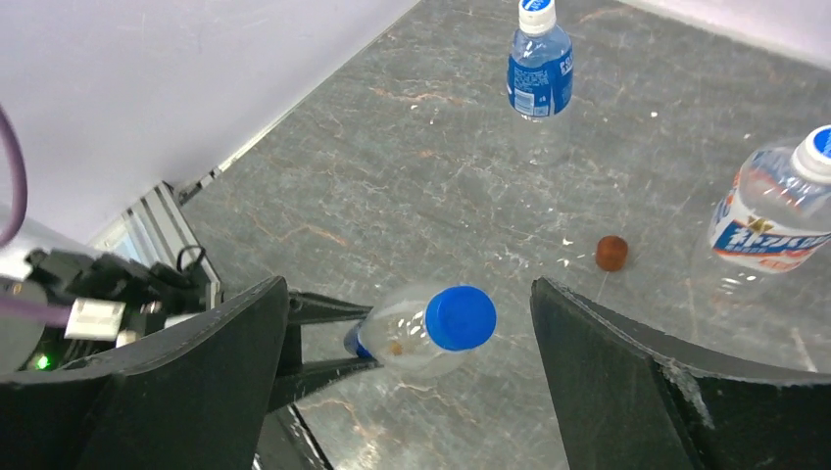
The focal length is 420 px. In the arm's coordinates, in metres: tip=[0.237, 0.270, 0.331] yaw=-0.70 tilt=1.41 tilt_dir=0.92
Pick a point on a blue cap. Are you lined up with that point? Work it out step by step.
Blue cap: at (460, 315)
Spot straight below the gripper: (443, 326)
Offset right in the picture ≈ 0.008 m
Offset up in the picture ≈ 0.004 m
Picture right, in the arm's axes = (cos(yaw), sin(yaw)) = (cos(-0.70), sin(-0.70)) = (0.765, -0.644)
Picture up, in the arm's axes = (-sin(yaw), cos(yaw)) = (0.644, 0.765)
Move = offset right × picture right + offset up × picture up = 0.008 × (0.765, -0.644) + 0.004 × (0.644, 0.765) = (0.009, -0.002) m
New position = tip + move = (0.237, 0.270) + (0.009, -0.002) = (0.246, 0.268) m
Length of the move = √(0.009² + (-0.002)²) = 0.009 m
Lined up (within 0.02 m)? 0.009 < 0.02, so yes
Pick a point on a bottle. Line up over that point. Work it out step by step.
Bottle: at (541, 64)
Spot straight below the gripper: (443, 326)
Offset right in the picture ≈ 0.078 m
Offset up in the picture ≈ 0.270 m
Picture right, in the arm's axes = (cos(yaw), sin(yaw)) = (cos(-0.70), sin(-0.70)) = (0.765, -0.644)
Picture up, in the arm's axes = (-sin(yaw), cos(yaw)) = (0.644, 0.765)
Move = offset right × picture right + offset up × picture up = 0.078 × (0.765, -0.644) + 0.270 × (0.644, 0.765) = (0.234, 0.156) m
New position = tip + move = (0.237, 0.270) + (0.234, 0.156) = (0.471, 0.426) m
Length of the move = √(0.234² + 0.156²) = 0.281 m
Lined up before the move (within 0.02 m)? 0.281 ≥ 0.02, so no
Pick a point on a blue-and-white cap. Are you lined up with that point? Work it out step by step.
Blue-and-white cap: at (541, 23)
Spot straight below the gripper: (443, 326)
Offset right in the picture ≈ 0.082 m
Offset up in the picture ≈ 0.280 m
Picture right, in the arm's axes = (cos(yaw), sin(yaw)) = (cos(-0.70), sin(-0.70)) = (0.765, -0.644)
Picture up, in the arm's axes = (-sin(yaw), cos(yaw)) = (0.644, 0.765)
Move = offset right × picture right + offset up × picture up = 0.082 × (0.765, -0.644) + 0.280 × (0.644, 0.765) = (0.243, 0.161) m
New position = tip + move = (0.237, 0.270) + (0.243, 0.161) = (0.480, 0.431) m
Length of the move = √(0.243² + 0.161²) = 0.291 m
Lined up (within 0.02 m)? 0.291 ≥ 0.02, so no
